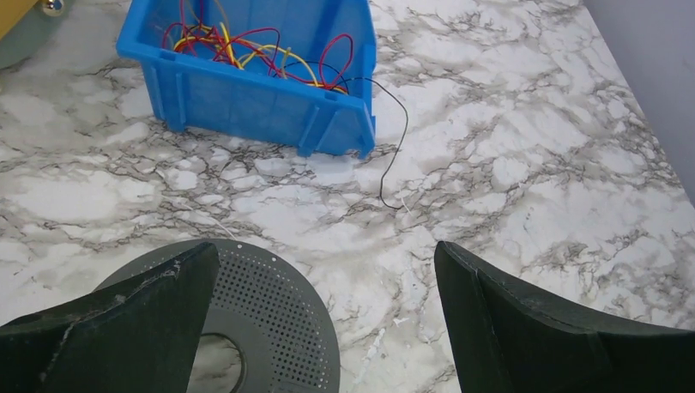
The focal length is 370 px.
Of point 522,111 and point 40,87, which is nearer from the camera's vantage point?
point 40,87

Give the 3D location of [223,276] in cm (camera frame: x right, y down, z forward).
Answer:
(-9.7, 6.3, 28.9)

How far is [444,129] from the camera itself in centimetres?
51.7

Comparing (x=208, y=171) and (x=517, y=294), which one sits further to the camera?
(x=208, y=171)

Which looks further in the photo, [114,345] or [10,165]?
[10,165]

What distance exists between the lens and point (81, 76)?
0.38m

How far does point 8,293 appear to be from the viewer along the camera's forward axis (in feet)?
0.96

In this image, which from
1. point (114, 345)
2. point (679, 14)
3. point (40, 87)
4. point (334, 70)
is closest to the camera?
point (114, 345)

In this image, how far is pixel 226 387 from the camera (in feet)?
1.05

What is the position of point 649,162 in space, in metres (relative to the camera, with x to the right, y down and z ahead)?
(0.534, -0.060, 0.654)

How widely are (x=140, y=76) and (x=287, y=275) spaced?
0.28 meters

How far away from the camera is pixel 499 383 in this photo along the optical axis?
90mm

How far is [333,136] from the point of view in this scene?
0.40m

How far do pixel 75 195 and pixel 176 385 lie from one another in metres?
0.30

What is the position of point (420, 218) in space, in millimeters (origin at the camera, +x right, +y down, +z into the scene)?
(89, 27, 450)

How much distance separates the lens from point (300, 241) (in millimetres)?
390

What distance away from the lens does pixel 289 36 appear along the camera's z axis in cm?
43.9

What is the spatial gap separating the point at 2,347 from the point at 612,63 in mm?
937

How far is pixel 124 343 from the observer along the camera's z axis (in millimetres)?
83

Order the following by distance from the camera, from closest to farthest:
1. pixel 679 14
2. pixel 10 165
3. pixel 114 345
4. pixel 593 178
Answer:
1. pixel 114 345
2. pixel 10 165
3. pixel 593 178
4. pixel 679 14

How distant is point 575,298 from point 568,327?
506mm

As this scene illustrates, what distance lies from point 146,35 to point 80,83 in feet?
0.39

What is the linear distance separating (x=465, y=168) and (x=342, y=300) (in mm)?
251
